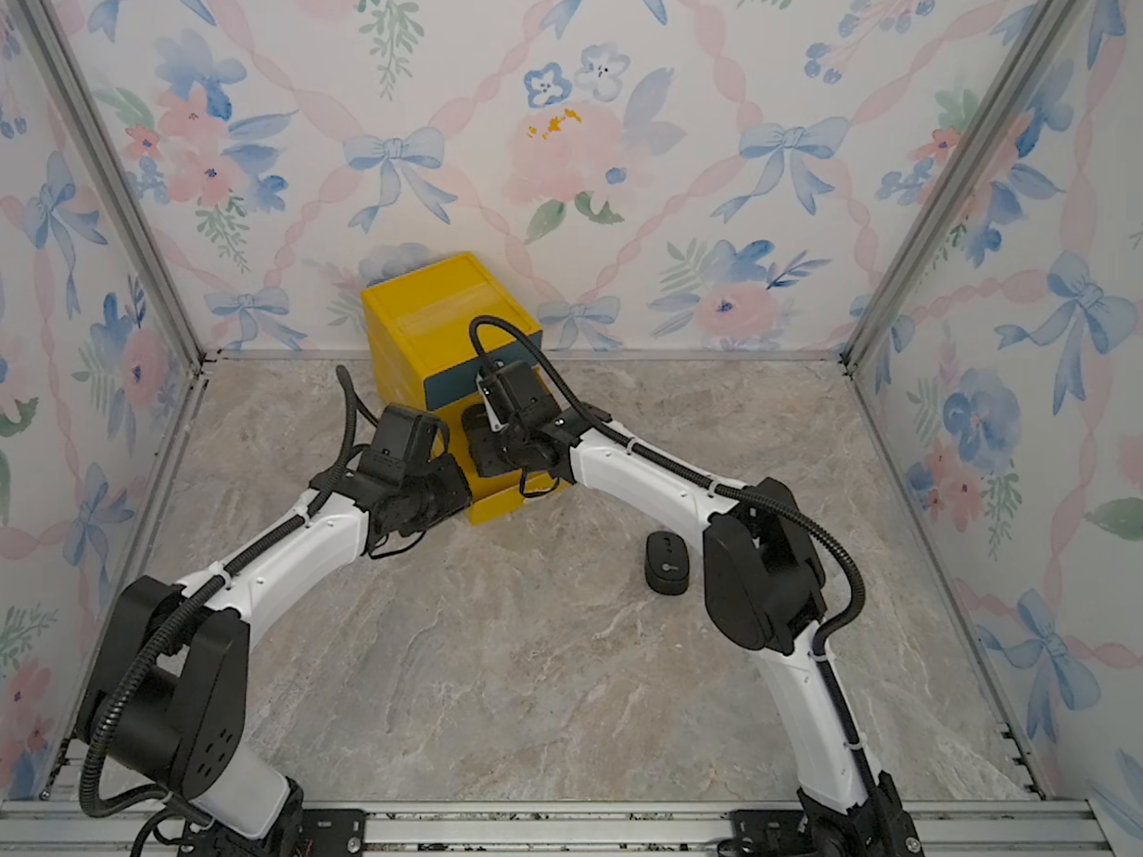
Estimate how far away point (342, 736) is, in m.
0.837
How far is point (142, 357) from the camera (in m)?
1.105
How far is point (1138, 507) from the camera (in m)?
0.723
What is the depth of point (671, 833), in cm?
77.9
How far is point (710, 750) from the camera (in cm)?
82.5
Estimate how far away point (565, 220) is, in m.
1.071
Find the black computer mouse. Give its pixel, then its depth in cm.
(667, 553), 96.7 cm
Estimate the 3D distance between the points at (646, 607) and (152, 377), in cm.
86.5
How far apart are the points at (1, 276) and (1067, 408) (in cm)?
124.3
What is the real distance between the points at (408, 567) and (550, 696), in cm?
26.1
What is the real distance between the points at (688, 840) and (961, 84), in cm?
100.0
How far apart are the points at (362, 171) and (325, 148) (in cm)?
5.9
